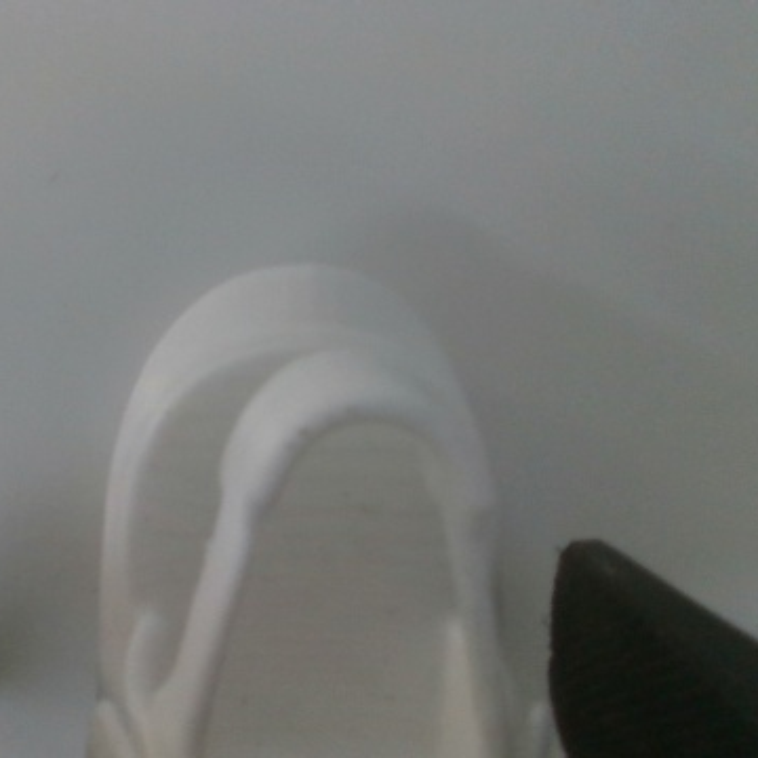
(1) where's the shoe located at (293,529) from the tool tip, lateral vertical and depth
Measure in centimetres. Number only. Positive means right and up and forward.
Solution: (0.4, 0.1, 1.8)
